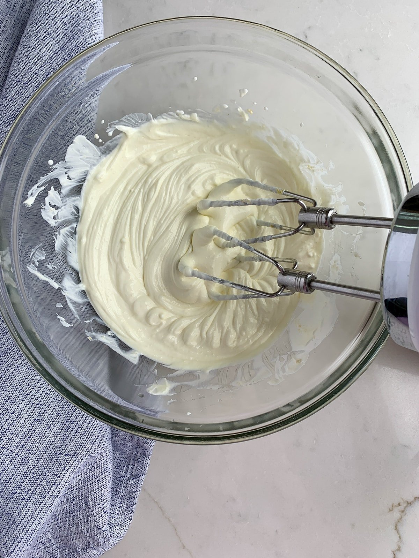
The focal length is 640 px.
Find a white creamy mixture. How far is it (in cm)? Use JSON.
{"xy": [180, 236], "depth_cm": 39.1}
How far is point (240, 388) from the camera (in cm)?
36.3
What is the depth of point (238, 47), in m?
0.365
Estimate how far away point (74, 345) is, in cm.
36.7
